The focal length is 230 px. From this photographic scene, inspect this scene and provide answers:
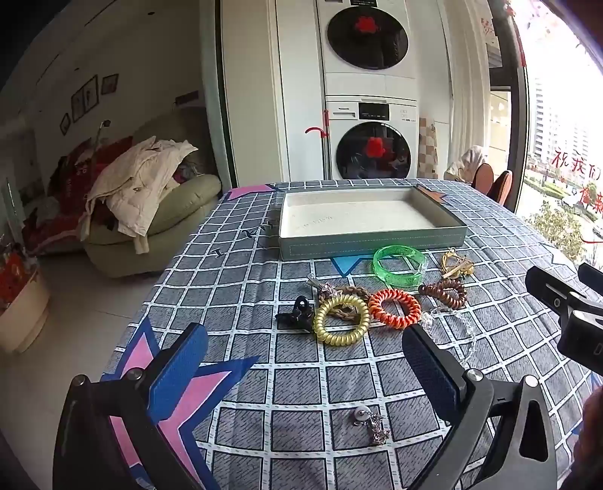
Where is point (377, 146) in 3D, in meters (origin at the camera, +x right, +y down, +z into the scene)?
(0.458, -0.703, 1.292)

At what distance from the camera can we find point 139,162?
0.901 metres

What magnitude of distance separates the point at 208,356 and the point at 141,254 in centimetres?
112.2

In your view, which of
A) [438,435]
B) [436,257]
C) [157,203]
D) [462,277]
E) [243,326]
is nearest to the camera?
[438,435]

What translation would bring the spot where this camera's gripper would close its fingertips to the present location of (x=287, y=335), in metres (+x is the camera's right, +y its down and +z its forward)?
(-0.016, 0.038, 0.081)

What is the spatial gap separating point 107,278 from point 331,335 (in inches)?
71.30

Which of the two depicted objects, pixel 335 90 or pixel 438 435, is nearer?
pixel 438 435

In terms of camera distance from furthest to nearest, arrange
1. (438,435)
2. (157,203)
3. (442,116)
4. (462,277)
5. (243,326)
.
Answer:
(442,116) > (157,203) > (462,277) > (243,326) > (438,435)

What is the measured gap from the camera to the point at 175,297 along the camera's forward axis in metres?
0.271

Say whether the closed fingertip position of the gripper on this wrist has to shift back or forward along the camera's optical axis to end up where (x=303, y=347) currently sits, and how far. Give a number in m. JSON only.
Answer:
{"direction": "forward", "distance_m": 0.068}

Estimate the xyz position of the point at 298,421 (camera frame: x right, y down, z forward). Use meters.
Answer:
(-0.004, 0.119, 0.139)

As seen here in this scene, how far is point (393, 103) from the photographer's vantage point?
1131mm

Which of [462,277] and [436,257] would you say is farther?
[436,257]

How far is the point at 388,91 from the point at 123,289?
2.071m

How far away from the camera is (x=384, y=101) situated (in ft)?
3.713

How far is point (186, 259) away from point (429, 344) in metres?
0.361

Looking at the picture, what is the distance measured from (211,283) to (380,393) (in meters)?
0.240

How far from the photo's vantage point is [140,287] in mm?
1169

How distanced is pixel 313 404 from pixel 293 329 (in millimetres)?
80

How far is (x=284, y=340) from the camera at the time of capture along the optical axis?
207 mm

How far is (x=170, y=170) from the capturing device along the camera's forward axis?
3.307ft

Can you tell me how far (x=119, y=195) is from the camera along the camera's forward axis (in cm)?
84.9

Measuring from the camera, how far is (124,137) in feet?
5.531

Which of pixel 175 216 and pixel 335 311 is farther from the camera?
pixel 175 216

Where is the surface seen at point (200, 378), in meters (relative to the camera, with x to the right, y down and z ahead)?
(-0.092, 0.106, 0.171)

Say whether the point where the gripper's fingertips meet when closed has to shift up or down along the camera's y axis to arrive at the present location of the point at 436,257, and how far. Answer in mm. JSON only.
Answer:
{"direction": "up", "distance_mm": 36}

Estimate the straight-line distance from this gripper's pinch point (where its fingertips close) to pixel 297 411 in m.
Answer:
0.082
